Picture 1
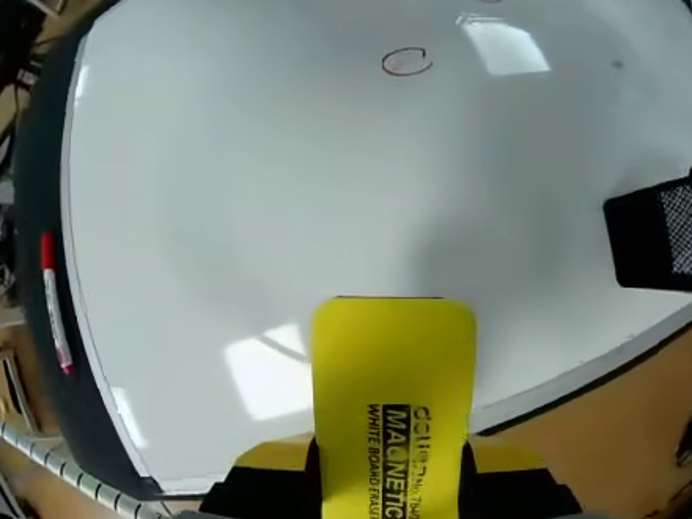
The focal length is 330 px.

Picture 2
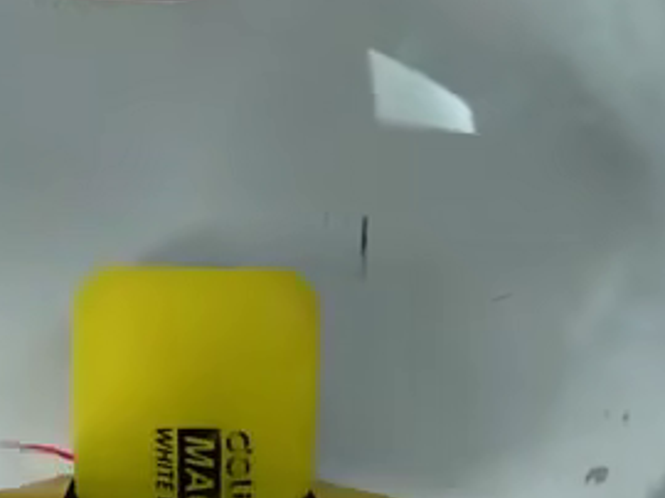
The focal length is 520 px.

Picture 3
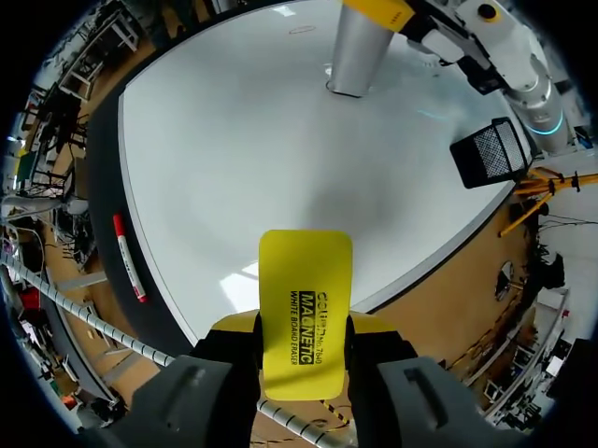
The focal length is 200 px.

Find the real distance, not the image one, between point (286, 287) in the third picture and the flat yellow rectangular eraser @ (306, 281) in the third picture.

10 millimetres

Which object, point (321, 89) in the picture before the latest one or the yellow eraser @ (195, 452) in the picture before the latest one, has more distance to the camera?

Point (321, 89) in the picture before the latest one

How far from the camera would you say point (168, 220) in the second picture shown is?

136 millimetres

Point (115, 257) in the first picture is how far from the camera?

237 millimetres

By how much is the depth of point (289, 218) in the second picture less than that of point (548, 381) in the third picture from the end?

46 millimetres

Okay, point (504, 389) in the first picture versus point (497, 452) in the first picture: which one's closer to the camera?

Point (497, 452) in the first picture

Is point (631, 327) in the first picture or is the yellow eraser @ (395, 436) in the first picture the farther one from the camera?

Point (631, 327) in the first picture

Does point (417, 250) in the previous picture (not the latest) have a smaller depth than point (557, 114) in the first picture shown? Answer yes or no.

Yes

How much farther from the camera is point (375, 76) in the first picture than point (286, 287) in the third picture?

128 millimetres

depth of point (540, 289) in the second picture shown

183 millimetres

